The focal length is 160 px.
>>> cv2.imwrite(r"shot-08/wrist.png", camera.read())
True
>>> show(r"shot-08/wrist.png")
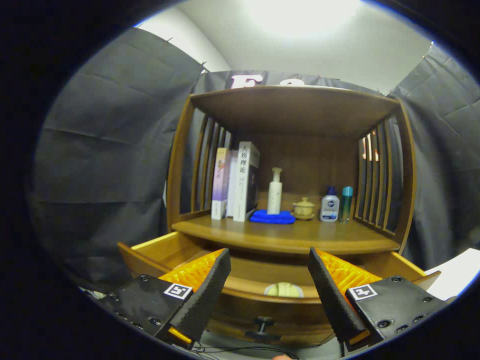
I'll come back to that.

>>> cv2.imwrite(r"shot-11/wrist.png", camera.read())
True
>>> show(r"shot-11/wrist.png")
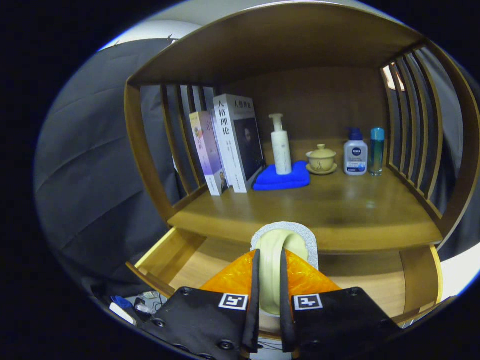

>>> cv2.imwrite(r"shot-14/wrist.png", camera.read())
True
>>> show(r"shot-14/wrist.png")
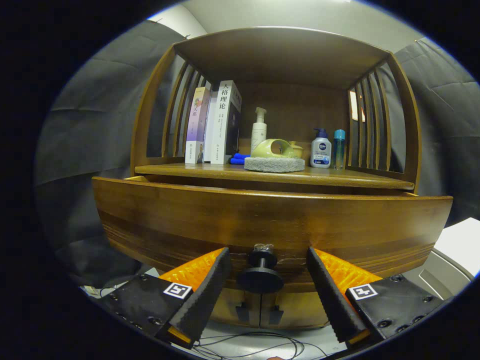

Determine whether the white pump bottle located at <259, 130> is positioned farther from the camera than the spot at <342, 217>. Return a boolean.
True

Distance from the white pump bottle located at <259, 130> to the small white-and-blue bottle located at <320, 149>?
~19.4cm.

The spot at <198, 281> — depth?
~8.6cm.

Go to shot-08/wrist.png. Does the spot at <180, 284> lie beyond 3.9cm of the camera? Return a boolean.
True

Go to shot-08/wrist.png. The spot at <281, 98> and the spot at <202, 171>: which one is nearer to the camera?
The spot at <281, 98>.

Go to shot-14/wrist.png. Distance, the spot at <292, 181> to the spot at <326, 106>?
~48.8cm.

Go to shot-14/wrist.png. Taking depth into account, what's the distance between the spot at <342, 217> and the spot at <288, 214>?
~5.0cm.

